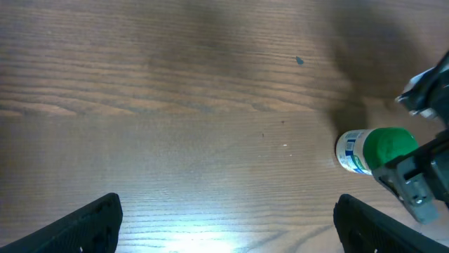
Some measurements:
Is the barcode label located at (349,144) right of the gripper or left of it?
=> Right.
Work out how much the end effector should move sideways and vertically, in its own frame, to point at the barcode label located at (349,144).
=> 0.182 metres to the right, 0.098 metres down.
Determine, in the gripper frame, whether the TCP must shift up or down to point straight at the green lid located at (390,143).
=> Down.
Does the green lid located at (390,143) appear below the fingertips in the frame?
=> No.
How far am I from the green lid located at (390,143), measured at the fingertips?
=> 0.279 metres.
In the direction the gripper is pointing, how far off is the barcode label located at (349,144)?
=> 0.218 metres.
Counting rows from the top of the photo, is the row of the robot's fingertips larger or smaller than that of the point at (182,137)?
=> Larger.
